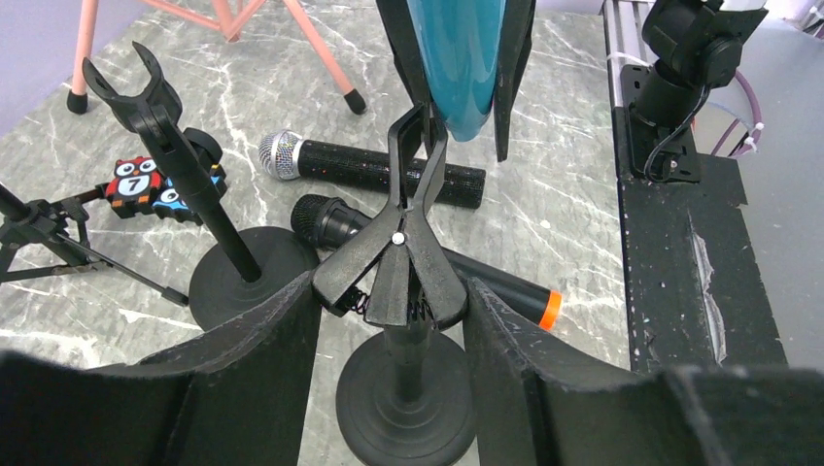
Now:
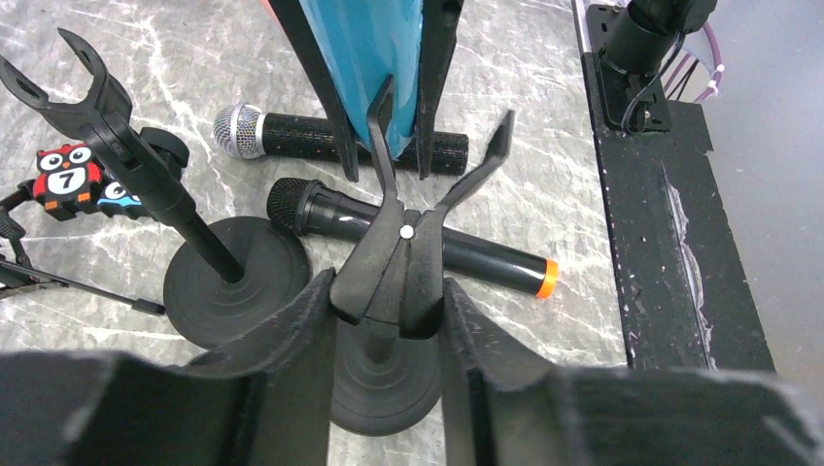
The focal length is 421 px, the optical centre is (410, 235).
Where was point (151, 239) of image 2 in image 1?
[190, 240]
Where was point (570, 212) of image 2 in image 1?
[585, 251]
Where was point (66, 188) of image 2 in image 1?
[131, 191]
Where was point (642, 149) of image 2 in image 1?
[668, 198]
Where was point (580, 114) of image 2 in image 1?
[605, 161]
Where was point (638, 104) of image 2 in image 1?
[663, 153]
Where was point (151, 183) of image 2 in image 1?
[180, 167]
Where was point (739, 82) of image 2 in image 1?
[782, 141]
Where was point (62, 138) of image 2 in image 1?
[139, 153]
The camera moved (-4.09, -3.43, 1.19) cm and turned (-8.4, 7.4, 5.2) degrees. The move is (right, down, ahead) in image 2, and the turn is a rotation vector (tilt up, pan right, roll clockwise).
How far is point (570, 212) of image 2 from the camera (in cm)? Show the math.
In image 1: (585, 251)
Lens distortion: small
With the camera's turn undone = (585, 251) rotated by (8.4, -7.4, -5.2) degrees = (523, 177)
Disparity in x = 523 − 570 = -47 px
Pixels from centre = 523 − 410 = 113 px
Depth = (focal length × move right − pixels from centre × move ahead) / disparity = (421 × (-4.09) − 113 × 1.19) / (-47) = (-1721.89 − 134.47) / (-47) = -1856.36 / (-47) = 39.5 cm
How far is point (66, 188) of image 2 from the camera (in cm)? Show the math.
In image 1: (131, 191)
Lens distortion: small
With the camera's turn undone = (131, 191) rotated by (8.4, -7.4, -5.2) degrees = (30, 151)
Disparity in y = 151 − 188 = -37 px
Pixels from centre = 151 − 235 = -84 px
Depth = (focal length × move down − pixels from centre × move ahead) / disparity = (421 × (-3.43) − (-84) × 1.19) / (-37) = (-1444.03 − (-99.96)) / (-37) = -1344.07 / (-37) = 36.3 cm
